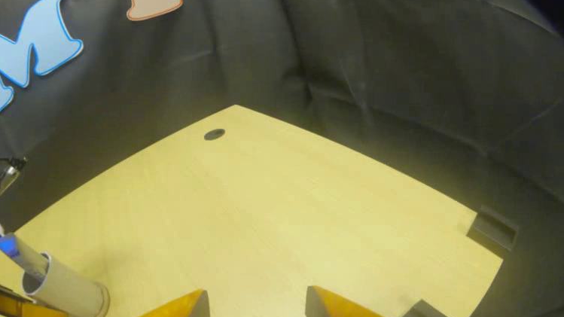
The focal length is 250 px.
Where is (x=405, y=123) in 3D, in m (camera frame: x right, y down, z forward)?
(0.279, -0.098, 0.494)

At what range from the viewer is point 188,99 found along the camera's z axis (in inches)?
26.07

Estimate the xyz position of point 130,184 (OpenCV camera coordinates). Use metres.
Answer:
(-0.341, 0.059, 0.469)

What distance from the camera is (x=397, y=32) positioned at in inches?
15.47

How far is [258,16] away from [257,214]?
0.616m

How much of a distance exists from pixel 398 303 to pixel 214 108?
72.5 centimetres

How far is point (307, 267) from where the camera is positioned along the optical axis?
0.825 feet

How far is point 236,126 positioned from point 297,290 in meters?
0.487

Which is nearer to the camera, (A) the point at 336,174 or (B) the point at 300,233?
(B) the point at 300,233

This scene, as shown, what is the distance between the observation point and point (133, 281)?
0.827ft

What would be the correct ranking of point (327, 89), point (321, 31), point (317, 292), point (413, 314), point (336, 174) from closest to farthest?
point (317, 292), point (413, 314), point (336, 174), point (321, 31), point (327, 89)

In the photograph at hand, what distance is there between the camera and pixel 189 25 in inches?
21.91

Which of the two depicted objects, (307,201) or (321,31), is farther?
(321,31)

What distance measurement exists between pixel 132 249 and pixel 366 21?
679 mm

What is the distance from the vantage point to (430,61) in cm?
37.3

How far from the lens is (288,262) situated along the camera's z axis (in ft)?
0.859

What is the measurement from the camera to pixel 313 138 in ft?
1.628

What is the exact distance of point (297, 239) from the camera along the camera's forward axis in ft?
0.949

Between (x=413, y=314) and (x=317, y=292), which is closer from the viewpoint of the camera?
(x=317, y=292)

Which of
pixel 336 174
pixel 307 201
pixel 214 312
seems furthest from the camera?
pixel 336 174

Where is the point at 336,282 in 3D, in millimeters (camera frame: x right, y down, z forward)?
(64, 150, 228)

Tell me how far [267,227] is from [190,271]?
0.413ft

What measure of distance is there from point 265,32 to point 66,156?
0.692 meters
